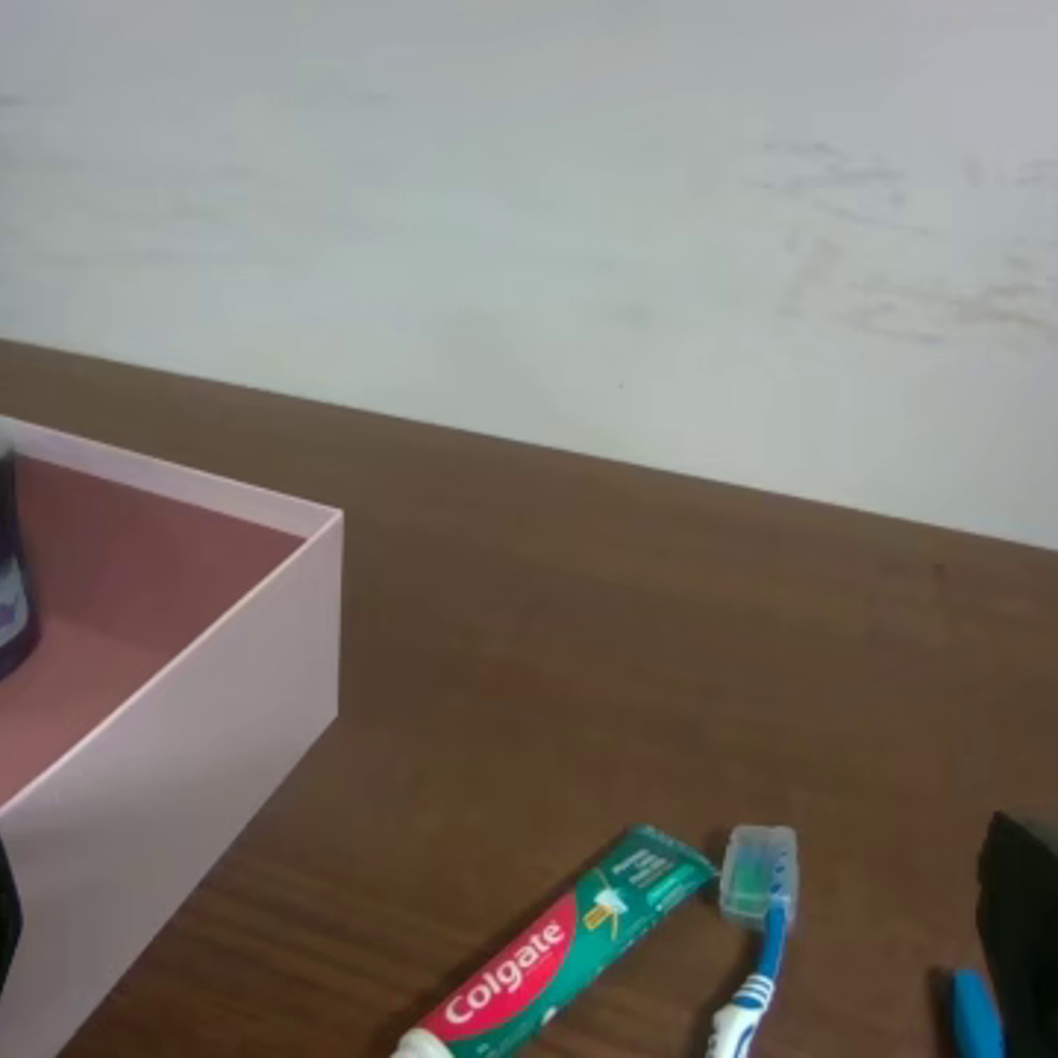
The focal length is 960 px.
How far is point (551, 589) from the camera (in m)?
0.485
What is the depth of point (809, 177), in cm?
53.1
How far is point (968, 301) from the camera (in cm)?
53.5
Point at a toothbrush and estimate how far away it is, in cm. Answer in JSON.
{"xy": [759, 883], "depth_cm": 30.9}
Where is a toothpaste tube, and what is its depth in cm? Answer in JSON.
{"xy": [492, 1015], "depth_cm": 25.7}
